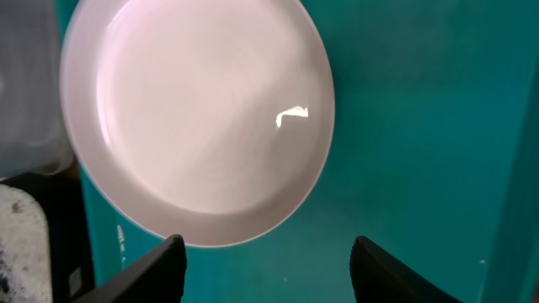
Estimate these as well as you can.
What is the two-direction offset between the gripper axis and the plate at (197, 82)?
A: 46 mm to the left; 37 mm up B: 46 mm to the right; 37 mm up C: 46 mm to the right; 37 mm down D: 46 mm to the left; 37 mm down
A
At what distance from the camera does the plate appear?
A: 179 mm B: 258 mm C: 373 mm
A
